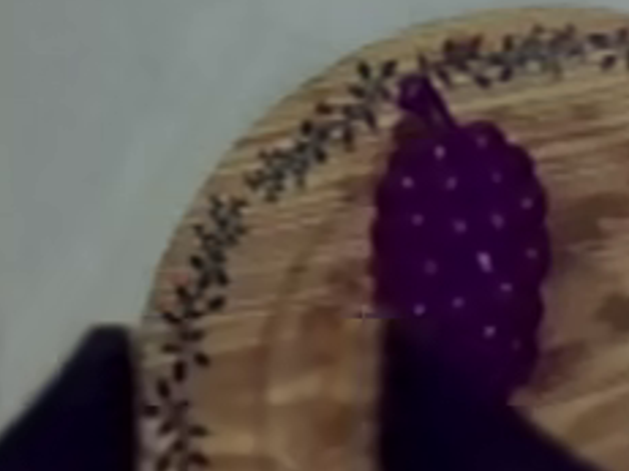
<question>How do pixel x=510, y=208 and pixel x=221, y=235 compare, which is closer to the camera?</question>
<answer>pixel x=510, y=208</answer>
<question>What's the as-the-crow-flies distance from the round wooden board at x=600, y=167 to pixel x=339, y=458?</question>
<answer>6.3in</answer>
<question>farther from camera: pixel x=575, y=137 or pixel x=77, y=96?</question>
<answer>pixel x=77, y=96</answer>
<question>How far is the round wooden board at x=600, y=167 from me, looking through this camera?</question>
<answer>16.7in</answer>
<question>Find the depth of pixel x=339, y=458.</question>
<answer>16.6in</answer>
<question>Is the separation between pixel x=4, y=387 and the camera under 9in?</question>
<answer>no</answer>
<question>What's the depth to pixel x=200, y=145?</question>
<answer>18.7in</answer>
